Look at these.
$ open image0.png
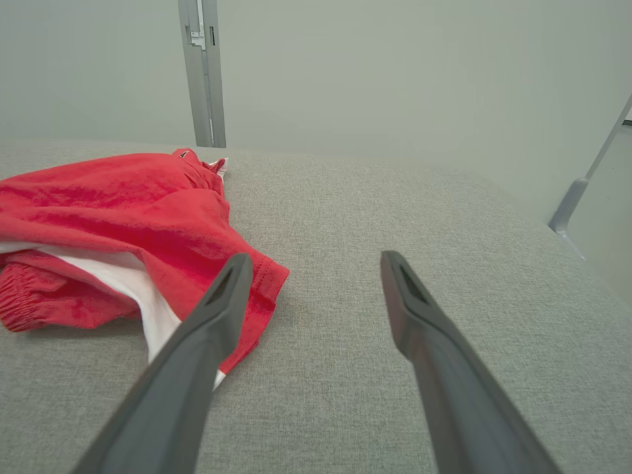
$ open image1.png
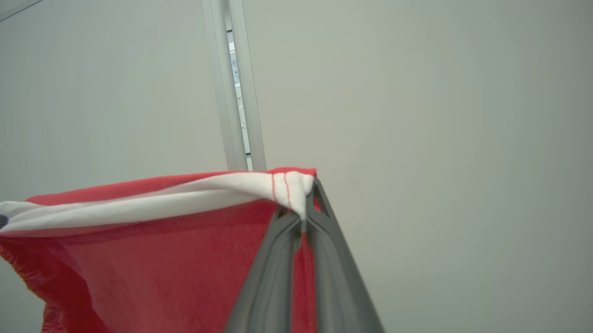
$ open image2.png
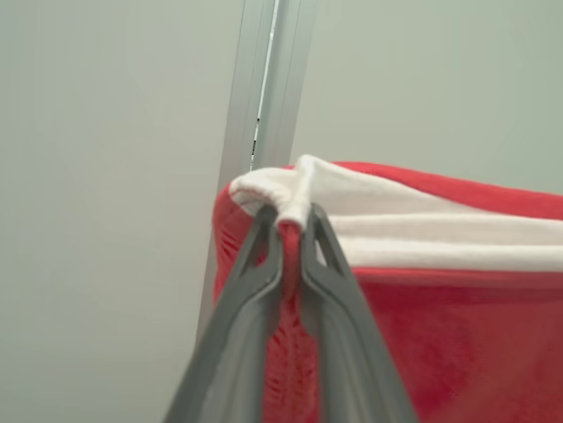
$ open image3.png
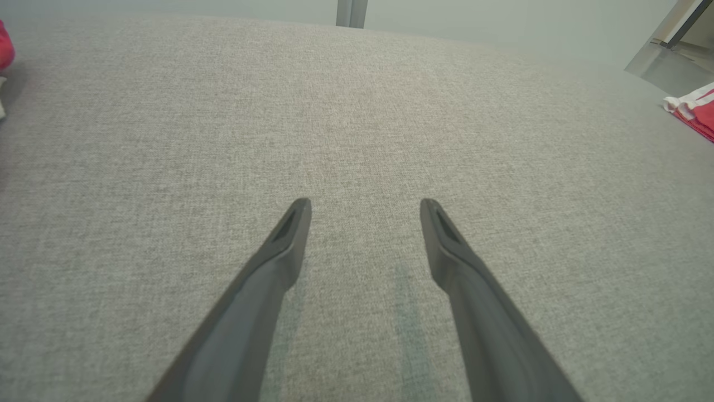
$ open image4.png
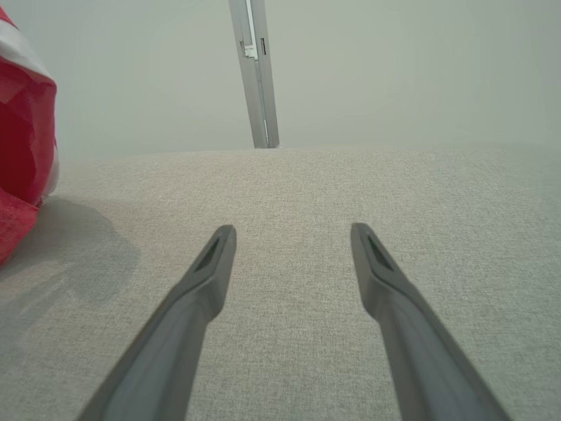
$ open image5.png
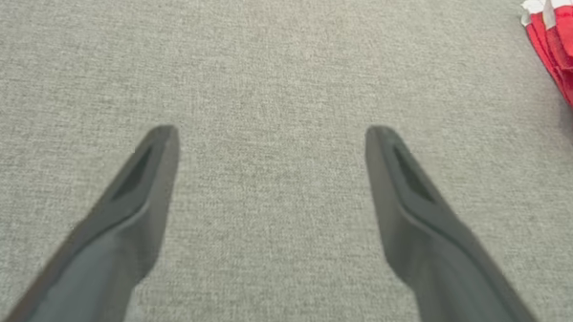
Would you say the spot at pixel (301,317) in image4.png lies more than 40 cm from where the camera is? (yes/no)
no
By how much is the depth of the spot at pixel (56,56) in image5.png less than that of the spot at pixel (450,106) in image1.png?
16.7 cm
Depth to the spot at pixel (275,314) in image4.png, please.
20.6 cm
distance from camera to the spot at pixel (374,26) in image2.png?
40.6 cm
